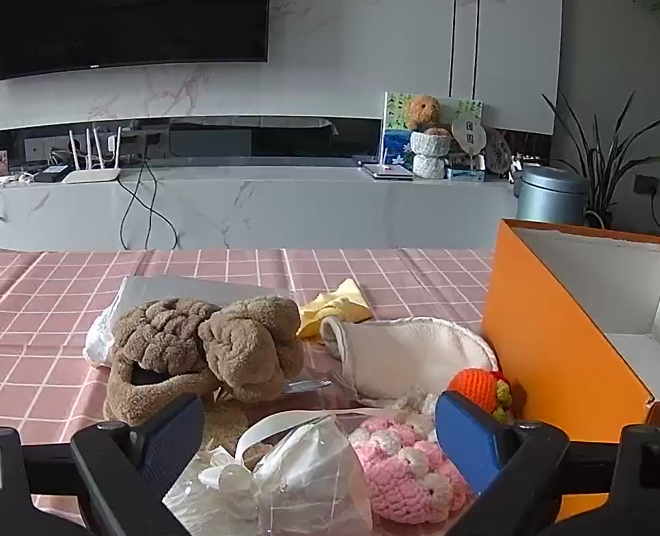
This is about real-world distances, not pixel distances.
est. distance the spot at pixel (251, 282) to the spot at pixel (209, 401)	28.0 centimeters
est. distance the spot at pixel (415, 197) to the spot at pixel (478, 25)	74.3 centimeters
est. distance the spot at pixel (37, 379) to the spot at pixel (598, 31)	227.8 centimeters
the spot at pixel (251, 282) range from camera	58.2 centimeters
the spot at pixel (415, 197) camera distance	169.1 centimeters
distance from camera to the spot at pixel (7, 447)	7.6 centimeters
